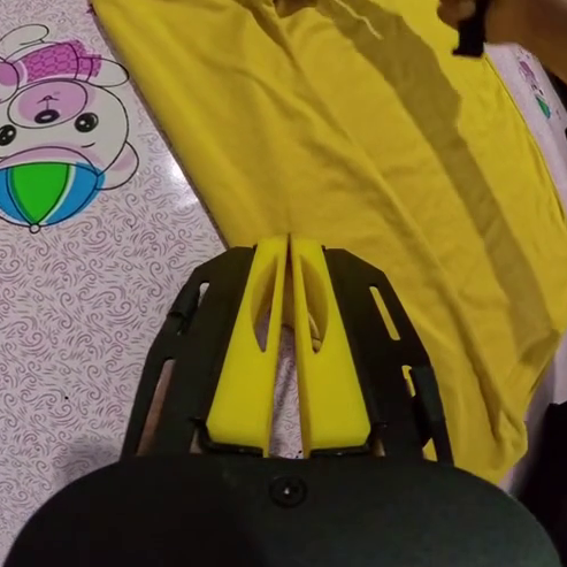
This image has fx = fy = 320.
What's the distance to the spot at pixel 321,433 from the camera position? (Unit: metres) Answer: 0.066
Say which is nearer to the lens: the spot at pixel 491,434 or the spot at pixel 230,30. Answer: spot at pixel 230,30
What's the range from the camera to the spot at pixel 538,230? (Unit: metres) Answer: 0.291
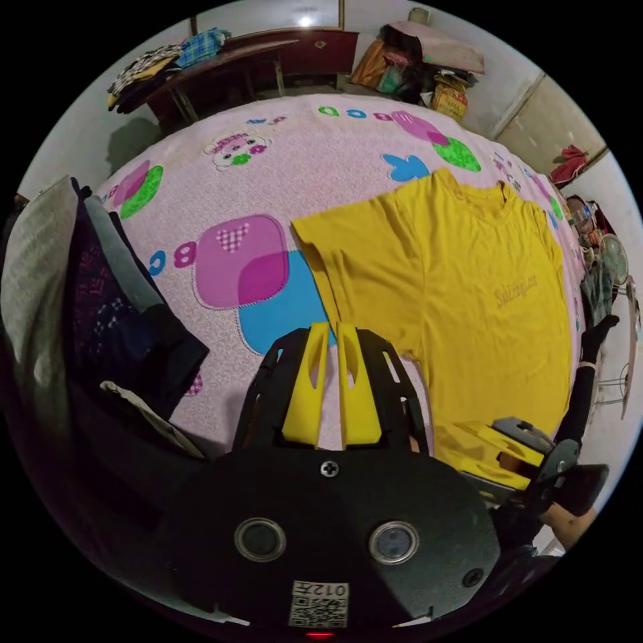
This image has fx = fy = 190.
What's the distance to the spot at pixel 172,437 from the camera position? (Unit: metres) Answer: 0.183
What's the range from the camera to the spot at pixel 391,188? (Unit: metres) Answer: 0.213
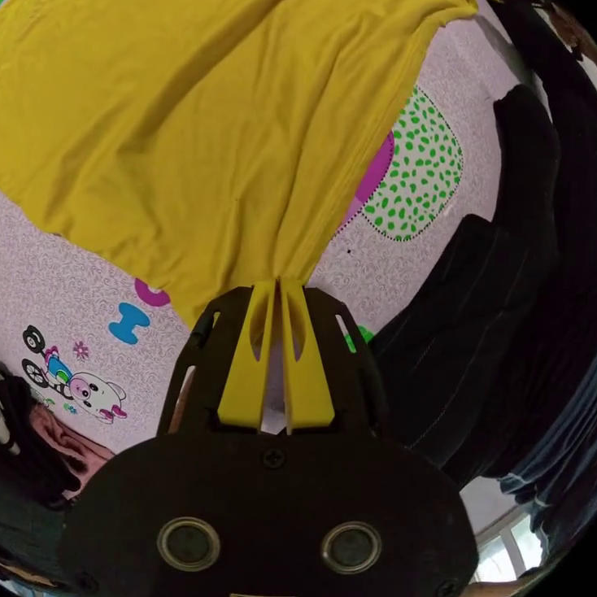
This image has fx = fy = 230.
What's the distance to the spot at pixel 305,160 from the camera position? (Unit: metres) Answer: 0.137
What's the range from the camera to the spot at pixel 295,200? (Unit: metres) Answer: 0.146
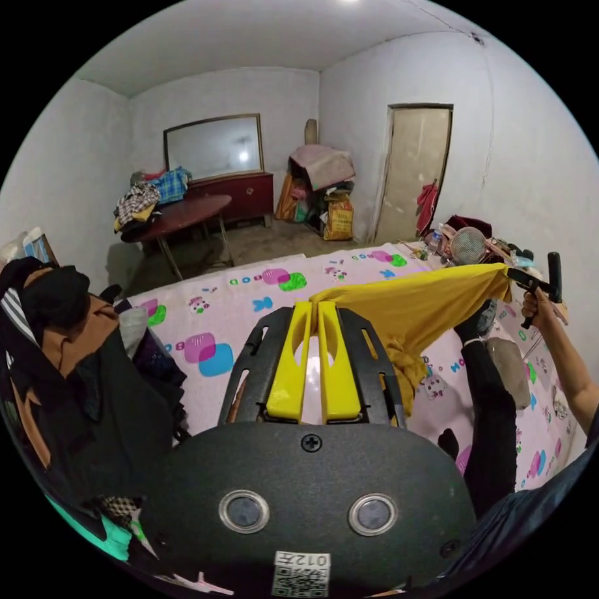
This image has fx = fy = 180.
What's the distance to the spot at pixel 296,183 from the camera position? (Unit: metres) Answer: 2.579
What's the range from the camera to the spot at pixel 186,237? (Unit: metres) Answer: 2.584
